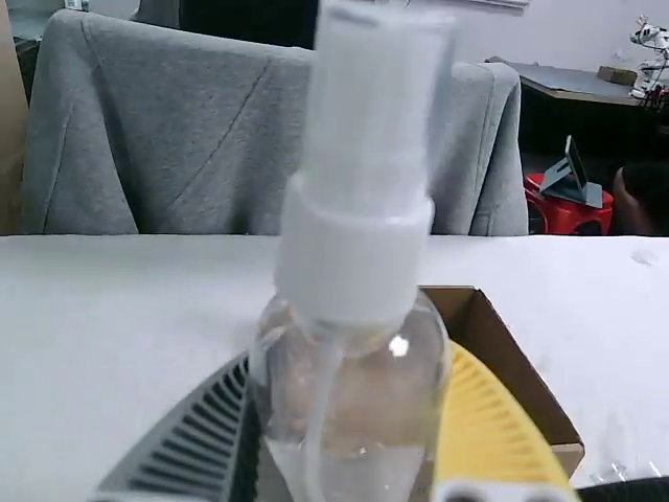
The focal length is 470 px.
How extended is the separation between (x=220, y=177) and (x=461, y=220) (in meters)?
0.290

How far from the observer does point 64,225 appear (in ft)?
1.617

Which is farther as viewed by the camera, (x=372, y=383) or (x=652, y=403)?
(x=652, y=403)

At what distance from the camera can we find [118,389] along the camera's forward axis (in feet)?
1.067

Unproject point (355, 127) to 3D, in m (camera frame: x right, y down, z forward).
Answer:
(0.004, -0.028, 0.105)

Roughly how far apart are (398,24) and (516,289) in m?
0.419

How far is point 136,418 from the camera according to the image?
12.06 inches

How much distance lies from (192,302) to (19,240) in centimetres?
21.7

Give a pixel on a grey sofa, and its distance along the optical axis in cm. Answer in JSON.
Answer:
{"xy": [210, 137], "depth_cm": 46.4}

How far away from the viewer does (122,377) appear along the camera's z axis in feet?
1.100

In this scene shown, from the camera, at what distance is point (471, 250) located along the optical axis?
535 mm

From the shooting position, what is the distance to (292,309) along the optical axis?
0.417 ft

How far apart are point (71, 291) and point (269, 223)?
0.202 metres

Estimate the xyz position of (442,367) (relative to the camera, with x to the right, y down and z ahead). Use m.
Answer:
(0.030, 0.032, 0.131)

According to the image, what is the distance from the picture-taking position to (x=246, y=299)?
1.372 ft

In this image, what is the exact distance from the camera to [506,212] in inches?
22.72

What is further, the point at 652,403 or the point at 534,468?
the point at 652,403

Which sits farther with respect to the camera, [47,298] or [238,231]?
[238,231]
